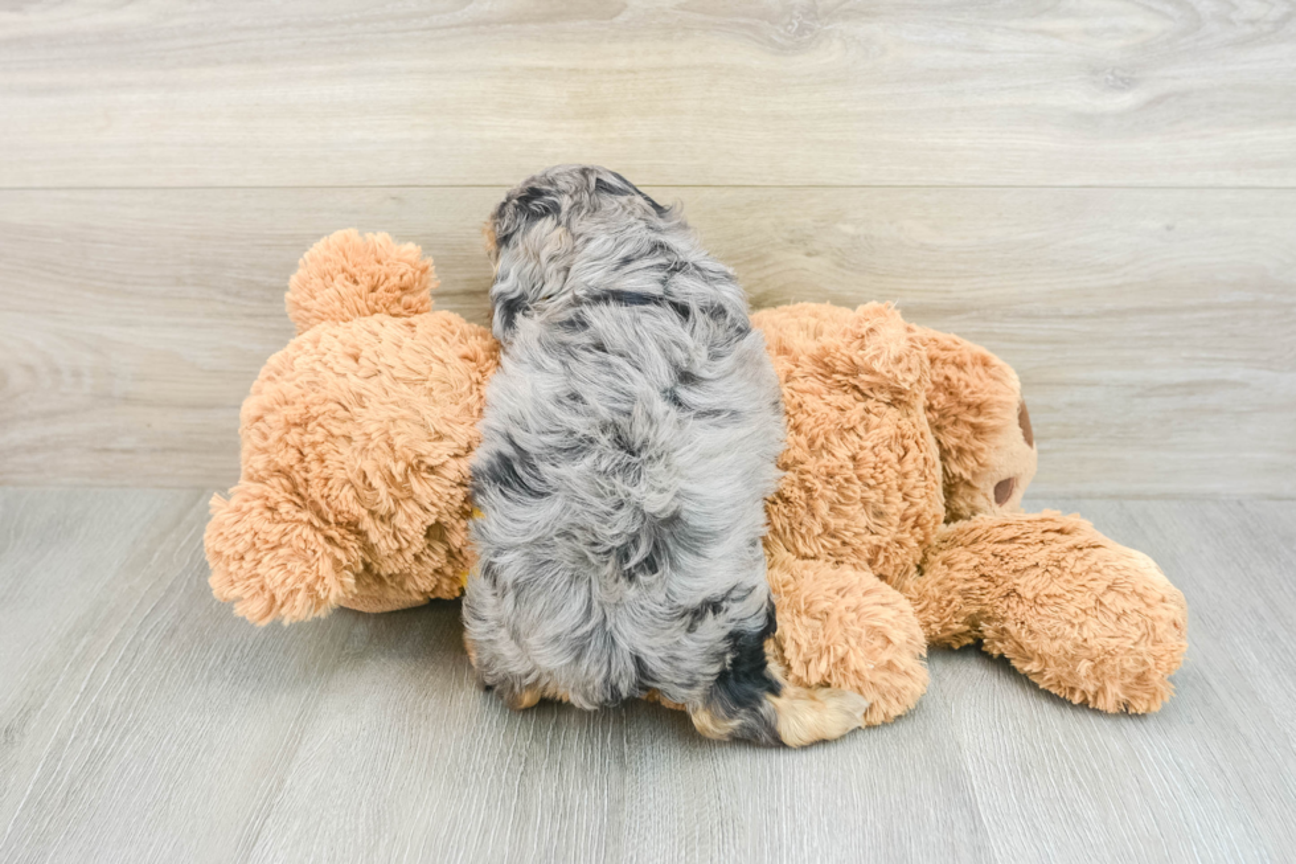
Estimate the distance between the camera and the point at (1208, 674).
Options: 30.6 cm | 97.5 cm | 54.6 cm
54.6 cm

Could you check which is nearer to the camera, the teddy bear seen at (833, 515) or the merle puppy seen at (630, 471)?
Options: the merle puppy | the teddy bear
the merle puppy

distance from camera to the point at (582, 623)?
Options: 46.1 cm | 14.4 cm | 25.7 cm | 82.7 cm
46.1 cm

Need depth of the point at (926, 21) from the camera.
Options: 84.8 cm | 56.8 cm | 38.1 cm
56.8 cm

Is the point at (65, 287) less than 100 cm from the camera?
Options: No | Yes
Yes

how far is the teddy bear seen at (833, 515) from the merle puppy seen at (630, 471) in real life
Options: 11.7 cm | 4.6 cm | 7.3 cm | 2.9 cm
11.7 cm

